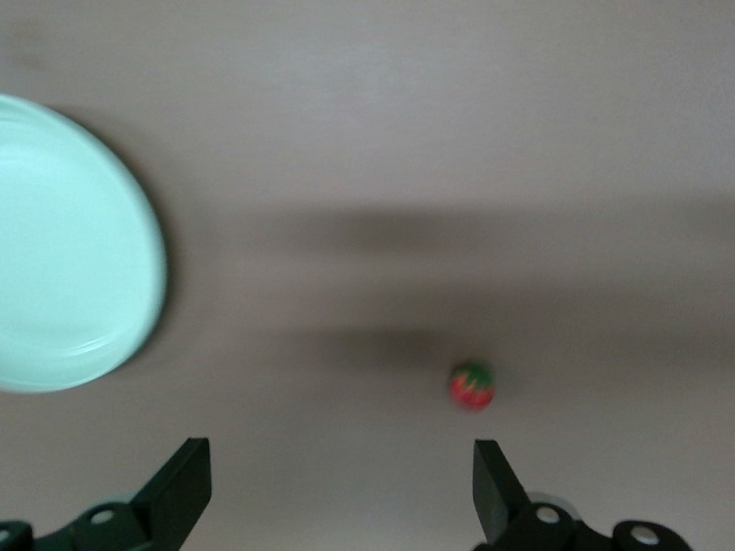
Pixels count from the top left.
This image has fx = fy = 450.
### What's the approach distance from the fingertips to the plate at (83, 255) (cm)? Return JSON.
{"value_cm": 14.6}

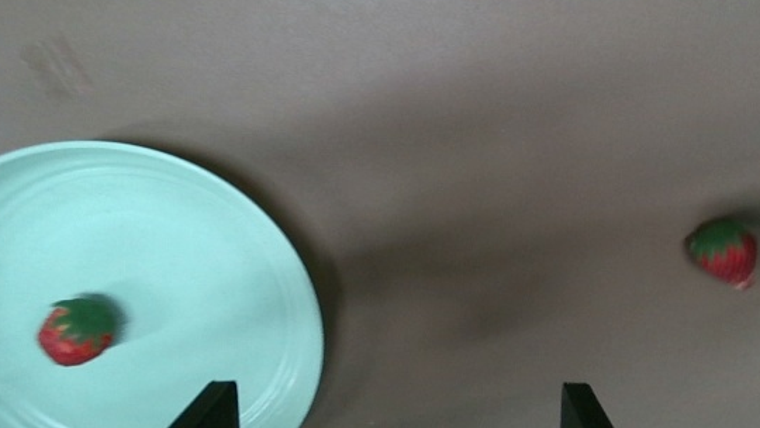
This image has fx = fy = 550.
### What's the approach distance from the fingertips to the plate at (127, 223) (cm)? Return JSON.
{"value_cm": 10.8}

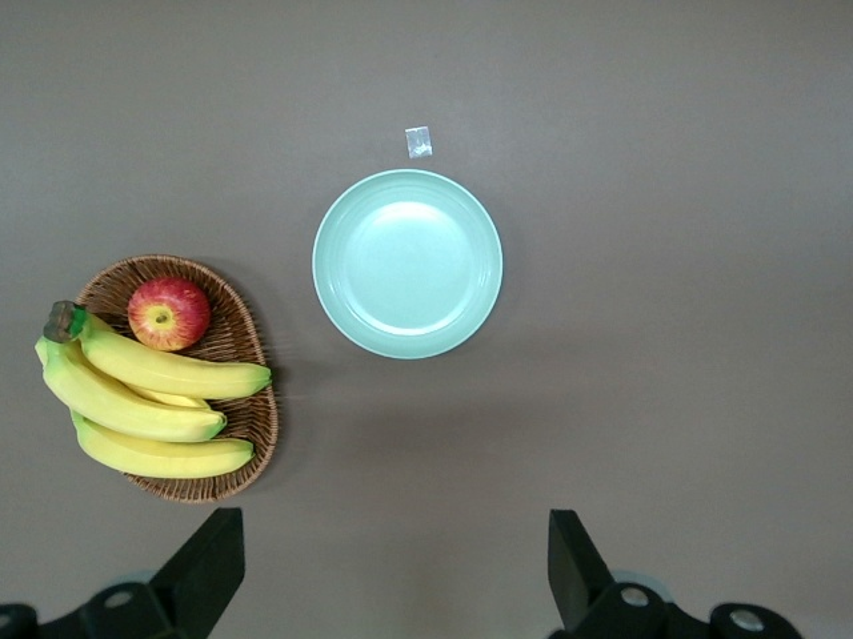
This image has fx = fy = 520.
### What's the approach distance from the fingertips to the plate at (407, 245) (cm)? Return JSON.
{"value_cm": 40.0}

